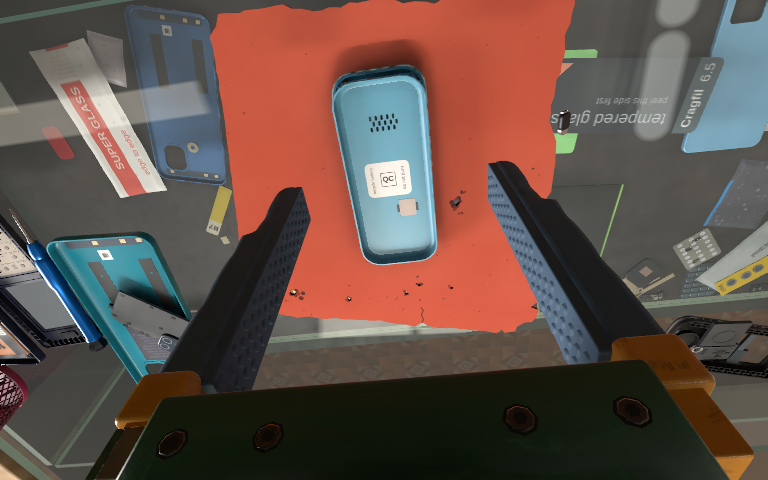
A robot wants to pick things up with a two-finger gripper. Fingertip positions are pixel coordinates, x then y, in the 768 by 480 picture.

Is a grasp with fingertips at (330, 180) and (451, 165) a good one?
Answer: Yes

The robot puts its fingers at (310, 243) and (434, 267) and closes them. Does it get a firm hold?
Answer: No

